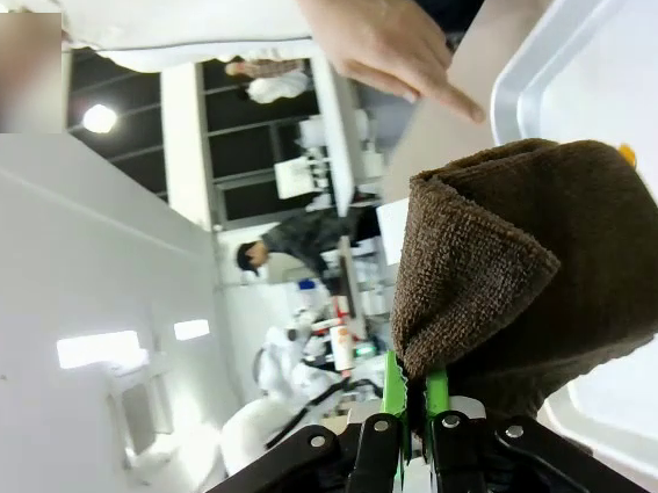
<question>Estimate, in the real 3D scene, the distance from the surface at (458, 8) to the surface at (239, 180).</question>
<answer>5484 millimeters.</answer>
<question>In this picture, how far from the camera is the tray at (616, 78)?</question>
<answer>242 millimeters.</answer>
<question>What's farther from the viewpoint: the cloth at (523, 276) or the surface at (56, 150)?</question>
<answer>The surface at (56, 150).</answer>
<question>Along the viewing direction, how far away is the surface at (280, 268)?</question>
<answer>5454 millimeters.</answer>
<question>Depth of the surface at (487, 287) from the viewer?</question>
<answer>115 millimeters.</answer>
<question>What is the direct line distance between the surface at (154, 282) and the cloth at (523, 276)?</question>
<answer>4062 millimeters.</answer>
